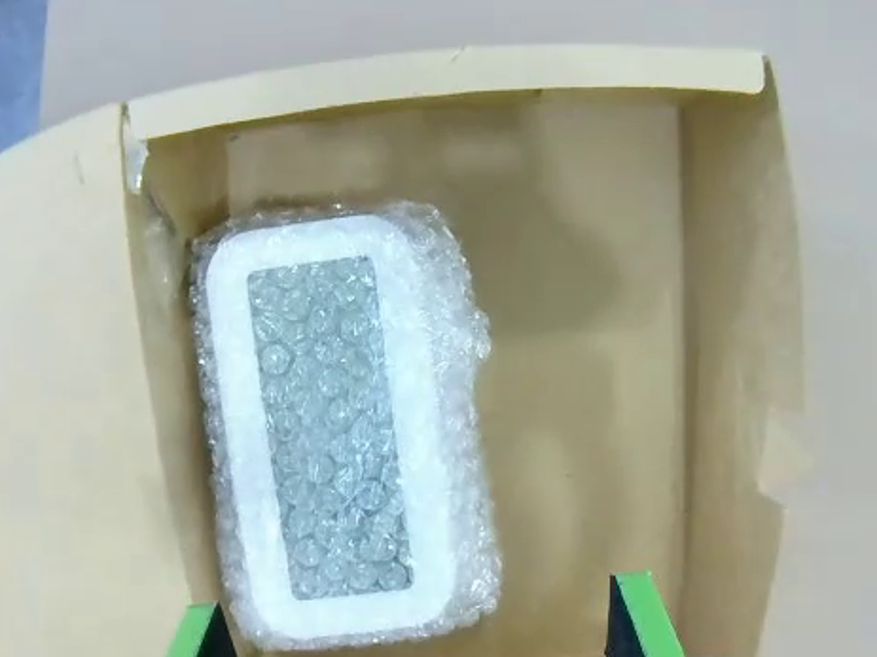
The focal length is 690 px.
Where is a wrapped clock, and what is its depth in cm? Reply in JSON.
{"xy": [343, 423], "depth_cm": 21.5}
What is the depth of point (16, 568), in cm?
24.0
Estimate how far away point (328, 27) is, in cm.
24.1
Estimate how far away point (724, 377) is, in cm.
22.6
